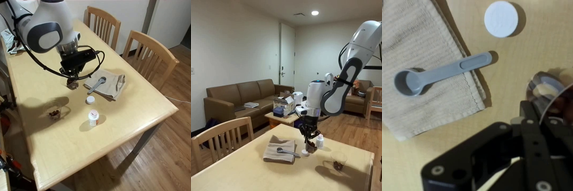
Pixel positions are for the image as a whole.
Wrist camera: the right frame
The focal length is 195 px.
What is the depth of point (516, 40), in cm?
27.5
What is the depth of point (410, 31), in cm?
26.9
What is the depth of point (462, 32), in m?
0.28
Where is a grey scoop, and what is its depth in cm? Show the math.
Pixel: (442, 73)
Edges: (395, 86), (481, 67)
Apparent size = sqrt((481 - 395)^2 + (86 - 67)^2) = 88 px
Real size ≈ 13.2 cm
Distance from the camera = focal length * real size / apparent size = 195 * 13.2 / 88 = 29.2 cm
